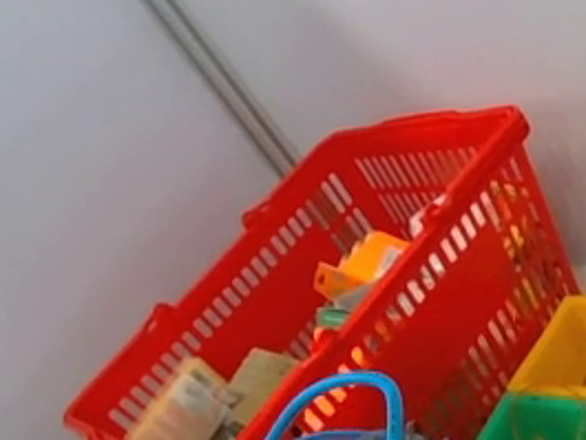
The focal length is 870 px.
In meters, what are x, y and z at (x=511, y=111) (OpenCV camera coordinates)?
(0.198, -0.098, 0.781)

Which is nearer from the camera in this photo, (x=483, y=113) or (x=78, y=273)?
(x=483, y=113)

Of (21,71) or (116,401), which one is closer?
(116,401)

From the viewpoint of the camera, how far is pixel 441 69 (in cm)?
92.0

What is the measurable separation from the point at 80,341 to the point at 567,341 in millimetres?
517

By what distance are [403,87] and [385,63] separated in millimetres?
33

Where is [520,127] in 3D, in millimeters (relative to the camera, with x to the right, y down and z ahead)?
(204, -83, 773)

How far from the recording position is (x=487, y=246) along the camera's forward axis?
0.761 metres

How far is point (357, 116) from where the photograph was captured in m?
1.043

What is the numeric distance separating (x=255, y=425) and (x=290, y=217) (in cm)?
40.2

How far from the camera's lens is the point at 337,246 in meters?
1.025

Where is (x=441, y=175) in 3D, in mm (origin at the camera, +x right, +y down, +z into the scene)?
(158, -46, 924)

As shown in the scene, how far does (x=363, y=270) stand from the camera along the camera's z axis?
936mm

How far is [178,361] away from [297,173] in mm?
251

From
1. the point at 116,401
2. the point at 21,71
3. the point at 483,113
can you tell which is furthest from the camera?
the point at 21,71

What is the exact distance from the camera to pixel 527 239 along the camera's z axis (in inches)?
31.53

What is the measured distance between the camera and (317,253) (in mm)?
1009

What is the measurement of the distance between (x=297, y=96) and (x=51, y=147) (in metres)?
0.290

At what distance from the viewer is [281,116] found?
112.6 cm

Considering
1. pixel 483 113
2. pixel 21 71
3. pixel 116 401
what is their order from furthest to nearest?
pixel 21 71 → pixel 116 401 → pixel 483 113

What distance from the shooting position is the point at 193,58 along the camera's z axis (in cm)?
109.0

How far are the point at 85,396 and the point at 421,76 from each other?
18.79 inches

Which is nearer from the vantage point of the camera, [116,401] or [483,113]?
[483,113]
